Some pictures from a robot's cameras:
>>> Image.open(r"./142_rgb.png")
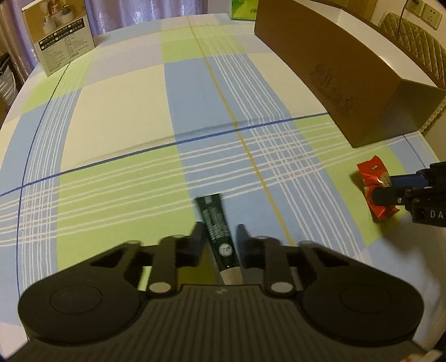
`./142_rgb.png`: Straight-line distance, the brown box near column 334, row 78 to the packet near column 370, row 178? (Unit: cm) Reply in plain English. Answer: Measured in 3D, the distance from the brown box near column 334, row 78 to the packet near column 370, row 178 is 14.1 centimetres.
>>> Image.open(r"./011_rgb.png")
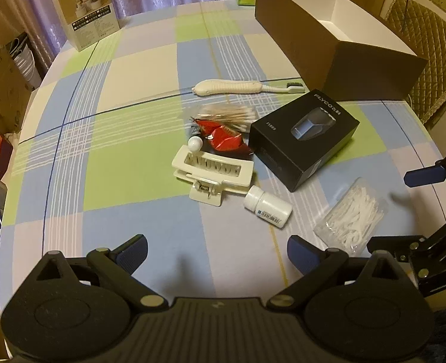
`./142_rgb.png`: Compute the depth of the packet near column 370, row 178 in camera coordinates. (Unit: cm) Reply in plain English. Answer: From the lens, the packet near column 370, row 178 is about 17.6 centimetres away.
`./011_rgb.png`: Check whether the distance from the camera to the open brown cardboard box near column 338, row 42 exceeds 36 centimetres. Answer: no
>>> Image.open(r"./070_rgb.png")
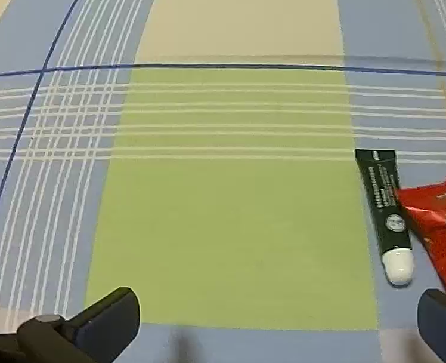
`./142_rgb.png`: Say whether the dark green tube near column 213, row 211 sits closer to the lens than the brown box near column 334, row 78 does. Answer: yes
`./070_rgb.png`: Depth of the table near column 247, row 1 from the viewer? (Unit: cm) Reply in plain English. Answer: Seen from the camera, the table near column 247, row 1 lies at a depth of 32.9 centimetres.
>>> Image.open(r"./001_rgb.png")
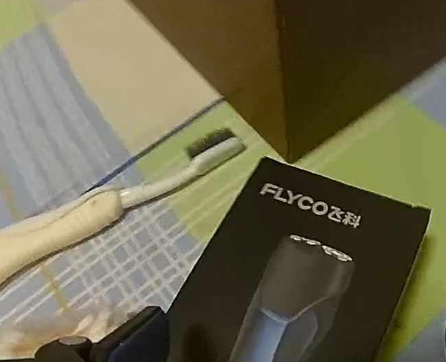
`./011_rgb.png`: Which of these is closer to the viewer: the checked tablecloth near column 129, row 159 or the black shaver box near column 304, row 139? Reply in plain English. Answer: The nearer to the camera, of the checked tablecloth near column 129, row 159 and the black shaver box near column 304, row 139, is the black shaver box.
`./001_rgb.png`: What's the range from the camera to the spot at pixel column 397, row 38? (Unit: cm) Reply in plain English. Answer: Along the camera's viewing axis, the spot at pixel column 397, row 38 is 25.0 centimetres out.
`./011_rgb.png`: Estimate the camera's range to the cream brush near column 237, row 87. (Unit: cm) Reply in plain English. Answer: The cream brush near column 237, row 87 lies at roughly 32.0 centimetres from the camera.
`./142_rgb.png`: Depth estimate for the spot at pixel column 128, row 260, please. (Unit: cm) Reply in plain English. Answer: The distance between the lens and the spot at pixel column 128, row 260 is 7.5 centimetres.
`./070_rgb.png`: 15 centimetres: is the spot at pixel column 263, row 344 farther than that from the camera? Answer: yes
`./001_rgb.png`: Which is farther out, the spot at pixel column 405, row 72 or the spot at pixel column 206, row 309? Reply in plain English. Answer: Of the pair the spot at pixel column 405, row 72 and the spot at pixel column 206, row 309, the one farther out is the spot at pixel column 405, row 72.
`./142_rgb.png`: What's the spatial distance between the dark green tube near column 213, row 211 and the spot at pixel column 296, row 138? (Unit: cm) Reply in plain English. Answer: A straight line from the dark green tube near column 213, row 211 to the spot at pixel column 296, row 138 would be 13.4 centimetres long.
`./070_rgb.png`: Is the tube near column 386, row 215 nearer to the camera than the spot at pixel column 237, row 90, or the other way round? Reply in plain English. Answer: Measured from the camera, the closer of the spot at pixel column 237, row 90 and the tube near column 386, row 215 is the tube near column 386, row 215.
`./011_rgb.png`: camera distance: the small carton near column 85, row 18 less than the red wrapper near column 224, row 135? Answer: no
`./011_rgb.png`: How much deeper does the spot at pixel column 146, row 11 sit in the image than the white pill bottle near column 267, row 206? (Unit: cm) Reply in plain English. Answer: Depth-wise, the spot at pixel column 146, row 11 exceeds the white pill bottle near column 267, row 206 by 88.9 centimetres.
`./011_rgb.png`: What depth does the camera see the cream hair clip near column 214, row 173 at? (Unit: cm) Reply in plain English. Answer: The cream hair clip near column 214, row 173 lies at roughly 23.1 centimetres from the camera.
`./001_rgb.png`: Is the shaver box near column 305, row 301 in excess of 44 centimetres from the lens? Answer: no
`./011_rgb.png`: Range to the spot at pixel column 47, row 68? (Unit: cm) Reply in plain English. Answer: From the look of it, the spot at pixel column 47, row 68 is 106.2 centimetres from the camera.
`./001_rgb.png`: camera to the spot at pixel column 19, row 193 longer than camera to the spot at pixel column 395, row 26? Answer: yes
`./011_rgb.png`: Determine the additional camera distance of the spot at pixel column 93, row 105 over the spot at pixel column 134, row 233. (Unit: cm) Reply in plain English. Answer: The front-to-back separation from the spot at pixel column 134, row 233 back to the spot at pixel column 93, row 105 is 10.0 centimetres.
